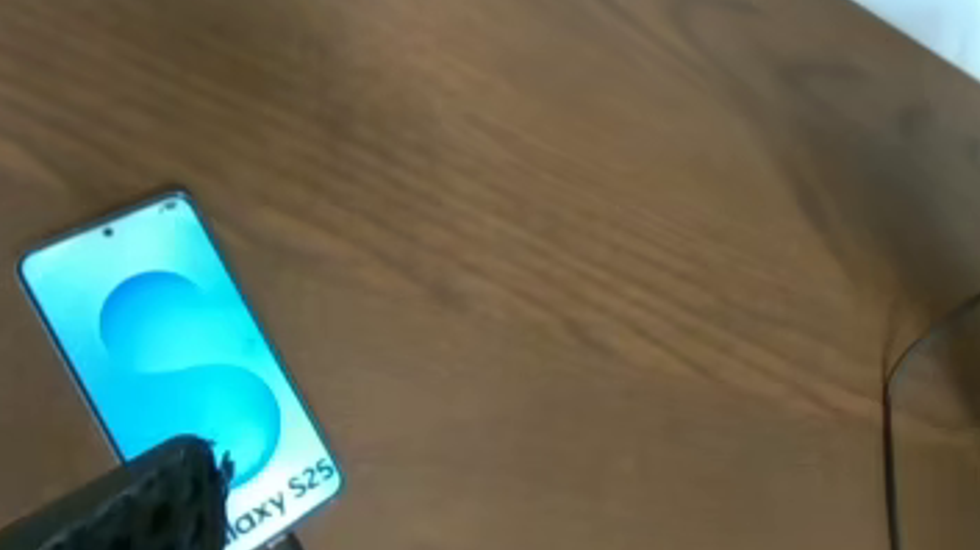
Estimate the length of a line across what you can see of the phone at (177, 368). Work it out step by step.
Real size ≈ 14.3 cm
Opposite edges: (96, 224), (271, 536)
Size in pixels = √((271 − 96)² + (536 − 224)²) = 358 px
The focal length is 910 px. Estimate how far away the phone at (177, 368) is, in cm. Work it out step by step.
Depth = focal length × real size ÷ size in pixels = 910 × 14.3 ÷ 358 = 36.3 cm
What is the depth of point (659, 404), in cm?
50.7
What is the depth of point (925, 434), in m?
0.638
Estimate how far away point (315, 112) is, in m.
0.439
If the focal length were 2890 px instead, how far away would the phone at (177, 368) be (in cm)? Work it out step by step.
Depth = focal length × real size ÷ size in pixels = 2890 × 14.3 ÷ 358 = 115.4 cm
